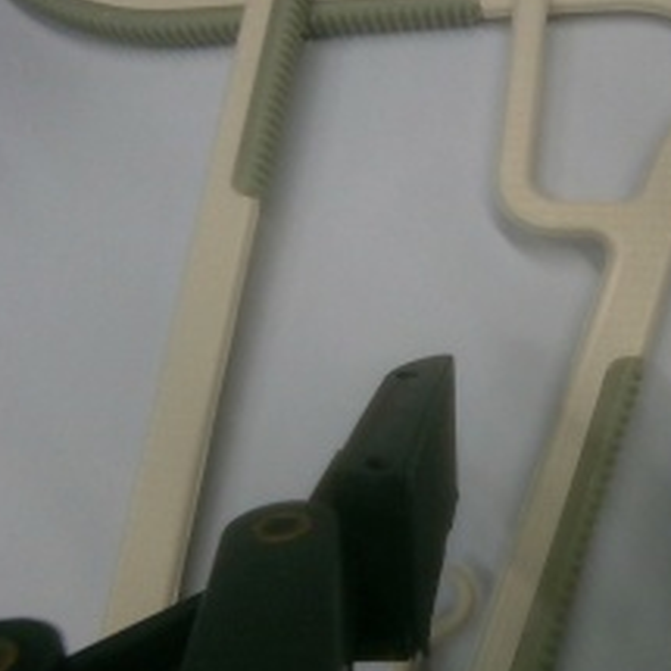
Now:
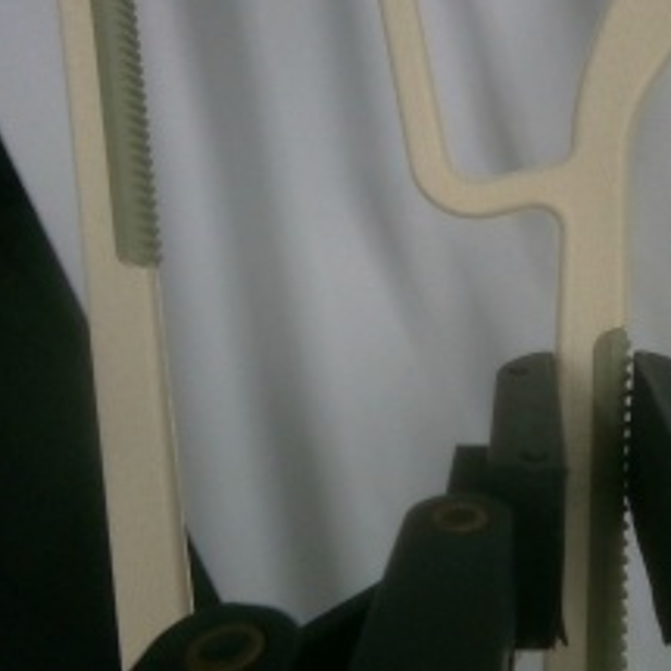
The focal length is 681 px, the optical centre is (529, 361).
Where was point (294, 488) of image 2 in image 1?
out of view
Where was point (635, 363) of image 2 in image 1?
on the gripper
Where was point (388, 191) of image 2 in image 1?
hidden
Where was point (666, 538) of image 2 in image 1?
on the gripper
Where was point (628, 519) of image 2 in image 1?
on the gripper
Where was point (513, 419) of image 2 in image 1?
on the gripper
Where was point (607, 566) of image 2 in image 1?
on the gripper
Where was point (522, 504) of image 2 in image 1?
on the gripper
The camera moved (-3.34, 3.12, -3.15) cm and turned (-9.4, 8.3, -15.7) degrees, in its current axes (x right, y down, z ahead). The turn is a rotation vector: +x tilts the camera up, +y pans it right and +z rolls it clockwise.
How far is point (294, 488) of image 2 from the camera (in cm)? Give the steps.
Same point in image 1: out of view, so can't triangulate
Estimated depth ≈ 13.9 cm
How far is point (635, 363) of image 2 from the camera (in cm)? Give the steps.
Same point in image 1: it moves with the camera, so can't triangulate
Estimated depth ≈ 9.1 cm
